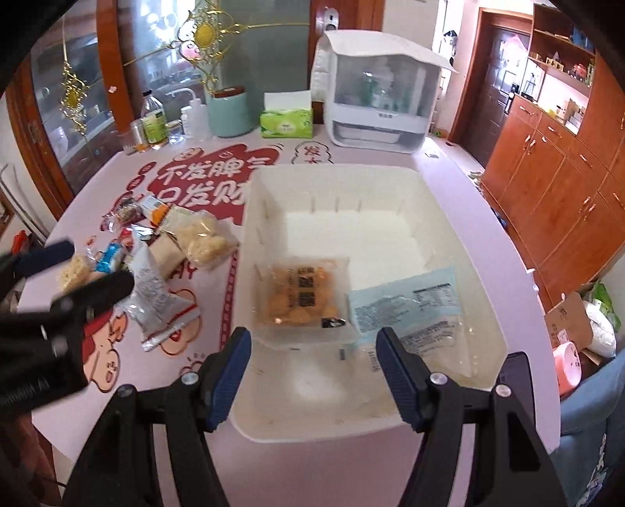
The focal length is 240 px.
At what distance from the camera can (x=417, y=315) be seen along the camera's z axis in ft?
0.704

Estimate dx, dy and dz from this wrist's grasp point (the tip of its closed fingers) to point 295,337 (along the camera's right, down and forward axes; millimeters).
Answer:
(-18, 28, 85)

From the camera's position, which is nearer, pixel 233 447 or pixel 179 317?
pixel 233 447

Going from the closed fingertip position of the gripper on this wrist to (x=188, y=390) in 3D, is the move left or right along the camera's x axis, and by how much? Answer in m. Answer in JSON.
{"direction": "left", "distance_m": 0.044}

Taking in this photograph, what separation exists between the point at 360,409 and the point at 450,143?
10.774ft

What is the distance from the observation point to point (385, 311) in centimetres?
23.6

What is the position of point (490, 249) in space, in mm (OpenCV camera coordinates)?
(329, -35, 353)

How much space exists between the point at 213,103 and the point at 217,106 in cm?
1.9

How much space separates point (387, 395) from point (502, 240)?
39.0cm

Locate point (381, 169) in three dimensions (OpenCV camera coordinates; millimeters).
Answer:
(98, -143, 314)

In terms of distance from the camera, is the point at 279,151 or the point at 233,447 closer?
the point at 233,447

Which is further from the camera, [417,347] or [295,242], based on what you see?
[295,242]

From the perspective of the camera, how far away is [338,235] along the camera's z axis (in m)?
0.344

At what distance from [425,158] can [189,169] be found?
0.584 m

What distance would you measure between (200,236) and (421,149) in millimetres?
602

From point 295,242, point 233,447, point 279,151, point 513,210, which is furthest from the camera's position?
point 513,210

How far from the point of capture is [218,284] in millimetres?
294

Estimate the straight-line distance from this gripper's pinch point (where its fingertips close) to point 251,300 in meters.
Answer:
0.106

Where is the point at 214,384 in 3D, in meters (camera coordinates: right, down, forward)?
(-0.035, 0.041, 0.072)

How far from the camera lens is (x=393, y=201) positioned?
358 mm

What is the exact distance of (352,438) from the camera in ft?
0.637

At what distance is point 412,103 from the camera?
0.415 metres

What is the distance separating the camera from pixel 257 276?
0.818 ft

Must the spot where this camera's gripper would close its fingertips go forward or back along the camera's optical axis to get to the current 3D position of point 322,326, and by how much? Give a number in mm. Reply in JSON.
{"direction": "forward", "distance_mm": 89}

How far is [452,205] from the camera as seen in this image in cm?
41.4

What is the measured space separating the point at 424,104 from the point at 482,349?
0.520 metres

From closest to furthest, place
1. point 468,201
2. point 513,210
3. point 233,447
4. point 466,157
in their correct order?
point 233,447 < point 468,201 < point 513,210 < point 466,157
